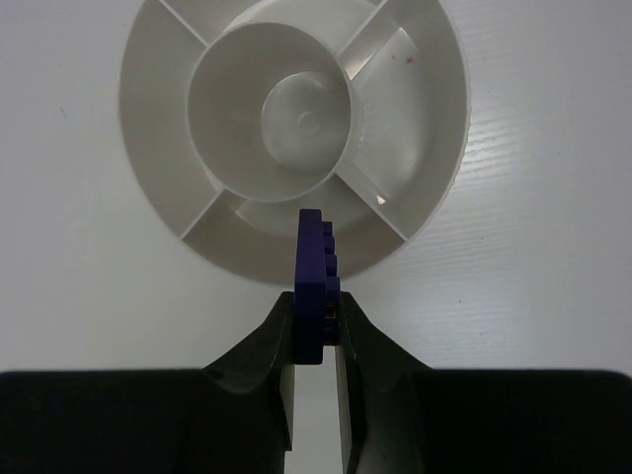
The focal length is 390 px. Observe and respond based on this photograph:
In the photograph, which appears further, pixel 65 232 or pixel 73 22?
pixel 65 232

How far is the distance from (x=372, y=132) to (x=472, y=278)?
0.118m

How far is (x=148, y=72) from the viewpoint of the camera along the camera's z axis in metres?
0.176

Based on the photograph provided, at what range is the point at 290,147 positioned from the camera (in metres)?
0.232

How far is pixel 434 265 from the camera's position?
10.26 inches

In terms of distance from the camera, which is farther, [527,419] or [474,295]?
[474,295]

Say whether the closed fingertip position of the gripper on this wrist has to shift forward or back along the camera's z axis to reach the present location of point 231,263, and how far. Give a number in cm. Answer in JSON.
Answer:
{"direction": "forward", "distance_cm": 3.6}

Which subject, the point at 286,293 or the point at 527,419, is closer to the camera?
the point at 527,419

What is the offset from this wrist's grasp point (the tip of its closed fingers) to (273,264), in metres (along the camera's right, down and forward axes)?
(-0.023, -0.010, 0.051)

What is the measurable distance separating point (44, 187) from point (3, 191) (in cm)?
3.6

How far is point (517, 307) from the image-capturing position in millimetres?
261

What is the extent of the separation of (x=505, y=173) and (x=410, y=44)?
0.097 m

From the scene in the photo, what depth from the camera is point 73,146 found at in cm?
27.4

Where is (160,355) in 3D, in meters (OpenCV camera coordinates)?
(-0.130, 0.091, 0.308)

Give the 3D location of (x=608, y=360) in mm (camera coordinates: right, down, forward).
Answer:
(195, 81, 262)

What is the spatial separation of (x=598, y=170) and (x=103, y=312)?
363mm

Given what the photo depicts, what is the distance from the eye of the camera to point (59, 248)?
29.6 centimetres

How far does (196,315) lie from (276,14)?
21.2cm

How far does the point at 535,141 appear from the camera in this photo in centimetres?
23.4

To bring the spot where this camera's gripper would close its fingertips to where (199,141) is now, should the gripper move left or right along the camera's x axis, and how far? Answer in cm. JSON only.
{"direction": "left", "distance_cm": 4.3}

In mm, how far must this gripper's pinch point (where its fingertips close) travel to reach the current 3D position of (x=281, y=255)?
71

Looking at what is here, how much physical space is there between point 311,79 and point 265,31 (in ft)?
0.299

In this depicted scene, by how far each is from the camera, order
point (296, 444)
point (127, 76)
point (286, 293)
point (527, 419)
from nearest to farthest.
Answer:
point (527, 419), point (286, 293), point (127, 76), point (296, 444)

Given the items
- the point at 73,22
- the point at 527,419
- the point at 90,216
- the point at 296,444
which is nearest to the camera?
the point at 527,419

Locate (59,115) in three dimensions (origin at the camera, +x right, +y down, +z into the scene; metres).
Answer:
(-0.185, -0.089, 0.270)

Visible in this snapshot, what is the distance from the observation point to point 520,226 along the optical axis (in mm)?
247

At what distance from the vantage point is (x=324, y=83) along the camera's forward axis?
22.2 centimetres
